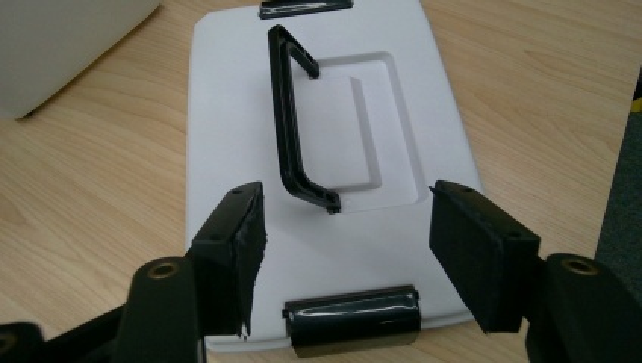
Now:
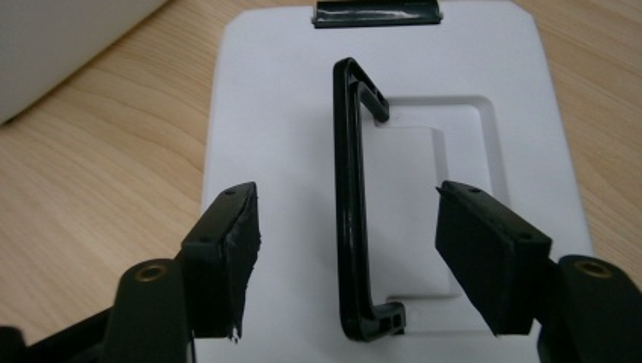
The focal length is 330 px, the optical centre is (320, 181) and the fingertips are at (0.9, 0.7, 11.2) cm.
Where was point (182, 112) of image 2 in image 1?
[167, 94]
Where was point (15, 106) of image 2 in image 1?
[33, 102]
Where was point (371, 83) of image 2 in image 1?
[300, 45]
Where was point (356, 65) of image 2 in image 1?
[284, 30]
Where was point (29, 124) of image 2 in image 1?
[47, 115]
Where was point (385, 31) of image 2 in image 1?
[312, 15]
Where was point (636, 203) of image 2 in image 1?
[510, 119]
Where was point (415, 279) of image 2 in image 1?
[344, 174]
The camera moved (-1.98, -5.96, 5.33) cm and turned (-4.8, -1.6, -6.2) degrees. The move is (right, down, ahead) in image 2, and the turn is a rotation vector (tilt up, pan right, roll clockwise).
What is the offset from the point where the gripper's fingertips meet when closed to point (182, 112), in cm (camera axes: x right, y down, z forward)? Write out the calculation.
In image 1: (167, 94)
Lens distortion: small
Corrected for the turn = (167, 94) rotated by (4.8, 1.6, 6.2) degrees = (186, 49)
Shift in y = 49 - 112 = -63 px
Pixels from centre = 49 - 181 = -132 px
Depth = (focal length * move down - pixels from centre * move ahead) / shift = (330 * (-5.96) - (-132) * 5.33) / (-63) = (-1966.8 - (-703.56)) / (-63) = -1263.24 / (-63) = 20.1 cm
Right of the camera = (x - centre x) * depth / focal length = (182 - 320) * 20.1 / 330 = -8.4 cm
Down from the camera = (y - centre y) * depth / focal length = (112 - 181) * 20.1 / 330 = -4.2 cm
From the fingertips = (right, down, depth) - fingertips = (-8.4, -4.2, 20.1) - (0.9, 0.7, 11.2) = (-9.3, -4.9, 8.9) cm
If I closed now, would that point be between the fingertips? no
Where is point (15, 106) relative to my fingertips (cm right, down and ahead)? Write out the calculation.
In image 1: (33, 102)
Lens distortion: small
Corrected for the turn = (33, 102) rotated by (4.8, 1.6, 6.2) degrees = (53, 44)
Shift in y = 44 - 106 = -62 px
Pixels from centre = 44 - 181 = -137 px
Depth = (focal length * move down - pixels from centre * move ahead) / shift = (330 * (-5.96) - (-137) * 5.33) / (-62) = (-1966.8 - (-730.21)) / (-62) = -1236.59 / (-62) = 19.9 cm
Right of the camera = (x - centre x) * depth / focal length = (15 - 320) * 19.9 / 330 = -18.4 cm
Down from the camera = (y - centre y) * depth / focal length = (106 - 181) * 19.9 / 330 = -4.5 cm
From the fingertips = (right, down, depth) - fingertips = (-18.4, -4.5, 19.9) - (0.9, 0.7, 11.2) = (-19.3, -5.2, 8.7) cm
If I closed now, would that point be between the fingertips? no
